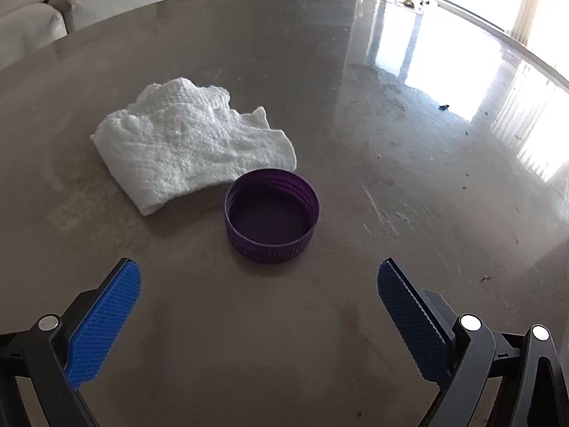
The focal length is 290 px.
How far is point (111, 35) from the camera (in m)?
0.331
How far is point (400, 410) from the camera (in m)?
0.084
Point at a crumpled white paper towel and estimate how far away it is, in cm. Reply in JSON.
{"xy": [188, 143], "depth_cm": 15.8}
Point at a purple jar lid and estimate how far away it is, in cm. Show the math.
Location: (272, 215)
Endpoints: (271, 168), (271, 264)
Span in the image = 264 - 168 = 96 px
Physical span ~ 4.8 cm
Distance from the camera = focal length * physical span / span in the image = 290 * 4.8 / 96 = 14.5 cm
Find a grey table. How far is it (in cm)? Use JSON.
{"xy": [350, 340], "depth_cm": 10.8}
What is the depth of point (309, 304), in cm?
12.0
